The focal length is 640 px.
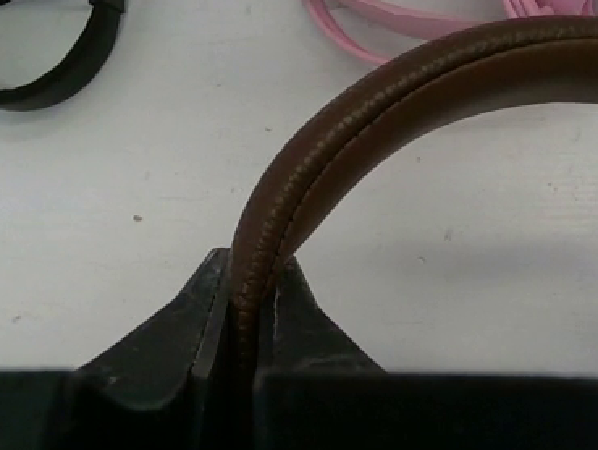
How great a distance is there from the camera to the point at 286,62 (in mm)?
389

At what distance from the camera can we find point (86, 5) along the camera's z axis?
1.461 feet

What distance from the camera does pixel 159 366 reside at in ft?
0.267

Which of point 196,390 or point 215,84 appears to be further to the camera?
point 215,84

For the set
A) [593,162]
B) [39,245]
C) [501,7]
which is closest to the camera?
[593,162]

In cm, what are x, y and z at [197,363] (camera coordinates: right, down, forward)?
(-1.3, 1.8, 8.4)

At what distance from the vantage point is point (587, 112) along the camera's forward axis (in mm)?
328

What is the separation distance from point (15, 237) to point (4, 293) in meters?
0.041

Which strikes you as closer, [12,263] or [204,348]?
[204,348]

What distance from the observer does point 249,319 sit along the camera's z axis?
0.355ft

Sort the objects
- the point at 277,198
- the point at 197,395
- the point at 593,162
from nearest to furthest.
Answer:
the point at 197,395, the point at 277,198, the point at 593,162

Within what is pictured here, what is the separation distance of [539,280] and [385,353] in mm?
89

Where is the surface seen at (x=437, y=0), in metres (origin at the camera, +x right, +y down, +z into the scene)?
(0.079, -0.128, 0.359)

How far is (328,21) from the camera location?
35.6 centimetres

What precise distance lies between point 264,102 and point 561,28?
290mm

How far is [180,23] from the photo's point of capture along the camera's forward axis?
0.418 meters

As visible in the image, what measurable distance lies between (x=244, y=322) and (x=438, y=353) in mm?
255

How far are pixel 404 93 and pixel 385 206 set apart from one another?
0.252 meters

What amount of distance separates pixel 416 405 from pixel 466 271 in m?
0.319

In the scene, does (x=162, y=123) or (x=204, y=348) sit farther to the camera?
(x=162, y=123)

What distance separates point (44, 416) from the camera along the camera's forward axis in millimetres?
36

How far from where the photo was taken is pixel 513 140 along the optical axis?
339mm

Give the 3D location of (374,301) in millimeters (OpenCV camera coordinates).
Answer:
(42, 42, 357)
